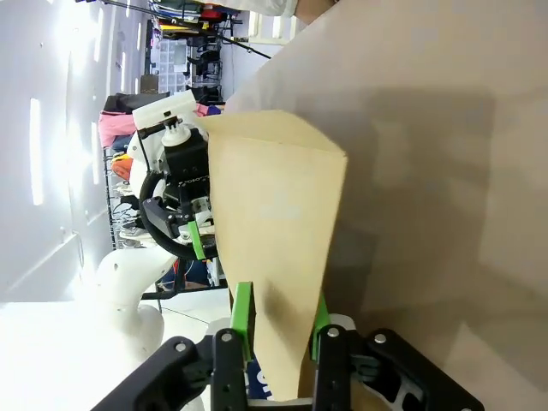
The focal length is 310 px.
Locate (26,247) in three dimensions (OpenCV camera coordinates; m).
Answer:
(-2.372, 0.350, 2.284)

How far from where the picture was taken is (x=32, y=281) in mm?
2317

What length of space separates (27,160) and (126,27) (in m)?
5.387

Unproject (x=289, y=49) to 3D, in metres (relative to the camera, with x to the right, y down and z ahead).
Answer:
(0.017, -0.186, 0.324)

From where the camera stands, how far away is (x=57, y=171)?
10.277 ft

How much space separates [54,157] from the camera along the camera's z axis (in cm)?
302.8

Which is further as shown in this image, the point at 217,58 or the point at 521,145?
the point at 217,58

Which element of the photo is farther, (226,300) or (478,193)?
(226,300)

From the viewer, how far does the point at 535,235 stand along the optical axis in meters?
0.094

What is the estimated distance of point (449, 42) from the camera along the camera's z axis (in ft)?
0.399

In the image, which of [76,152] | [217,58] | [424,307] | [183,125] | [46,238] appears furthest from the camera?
[217,58]

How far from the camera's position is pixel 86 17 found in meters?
3.560

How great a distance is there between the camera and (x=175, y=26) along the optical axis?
3906 mm

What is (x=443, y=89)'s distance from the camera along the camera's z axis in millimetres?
133

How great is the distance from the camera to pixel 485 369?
0.381 feet

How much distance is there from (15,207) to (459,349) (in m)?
3.198

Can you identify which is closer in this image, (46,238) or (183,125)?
(183,125)

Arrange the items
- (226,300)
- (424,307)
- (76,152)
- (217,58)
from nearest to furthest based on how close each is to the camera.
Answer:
(424,307) < (226,300) < (76,152) < (217,58)

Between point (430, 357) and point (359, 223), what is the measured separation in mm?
112

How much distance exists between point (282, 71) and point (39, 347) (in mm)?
2099

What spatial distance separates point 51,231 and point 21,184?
78.7 cm

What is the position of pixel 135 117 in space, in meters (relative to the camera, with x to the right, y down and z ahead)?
(-0.160, -0.107, 0.321)

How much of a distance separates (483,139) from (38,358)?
227.2 cm
